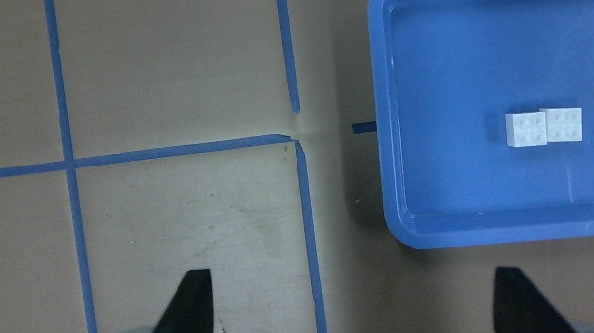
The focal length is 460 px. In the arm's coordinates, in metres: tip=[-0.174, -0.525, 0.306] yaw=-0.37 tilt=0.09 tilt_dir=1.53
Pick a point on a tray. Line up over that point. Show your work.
Tray: at (474, 44)
Spot straight below the gripper: (341, 157)
Gap right in the image ~ 0.136 m
Gap up in the image ~ 0.115 m
Image right, in the arm's axes = (cos(yaw), sin(yaw)) = (cos(-0.37), sin(-0.37)) = (0.932, -0.362)
Image up, in the arm's axes = (-sin(yaw), cos(yaw)) = (0.362, 0.932)
Move = gap right * image right + gap up * image up = 0.136 * (0.932, -0.362) + 0.115 * (0.362, 0.932) = (0.168, 0.058) m
Target = tip + move = (-0.174, -0.525) + (0.168, 0.058) = (-0.006, -0.467) m
Distance to move = sqrt(0.168**2 + 0.058**2) = 0.178 m
Lined up before the move (within 0.02 m)? 0.178 >= 0.02, so no
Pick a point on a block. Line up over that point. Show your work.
Block: at (526, 126)
Spot straight below the gripper: (341, 157)
Gap right in the image ~ 0.179 m
Gap up in the image ~ 0.032 m
Image right, in the arm's axes = (cos(yaw), sin(yaw)) = (cos(-0.37), sin(-0.37)) = (0.932, -0.362)
Image up, in the arm's axes = (-sin(yaw), cos(yaw)) = (0.362, 0.932)
Move = gap right * image right + gap up * image up = 0.179 * (0.932, -0.362) + 0.032 * (0.362, 0.932) = (0.178, -0.035) m
Target = tip + move = (-0.174, -0.525) + (0.178, -0.035) = (0.004, -0.560) m
Distance to move = sqrt(0.178**2 + (-0.035)**2) = 0.181 m
Lined up before the move (within 0.02 m)? 0.181 >= 0.02, so no
